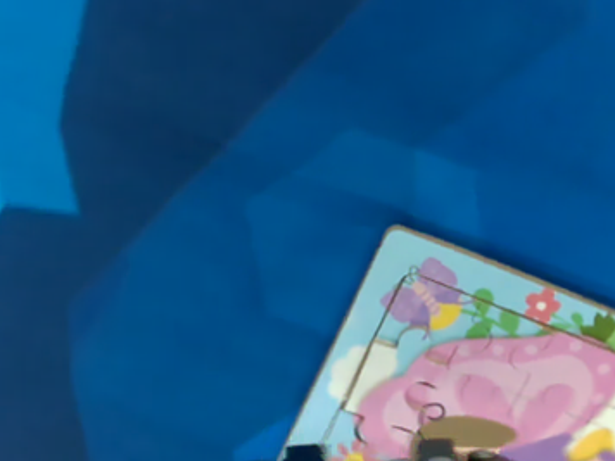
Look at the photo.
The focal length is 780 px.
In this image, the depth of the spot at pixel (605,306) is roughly 0.28 meters.
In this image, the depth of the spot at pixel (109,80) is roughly 0.26 meters.
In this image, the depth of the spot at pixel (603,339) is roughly 0.29 meters.
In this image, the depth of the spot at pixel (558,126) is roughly 0.26 meters.
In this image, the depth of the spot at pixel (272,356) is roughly 0.30 meters.
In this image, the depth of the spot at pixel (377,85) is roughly 0.26 meters.
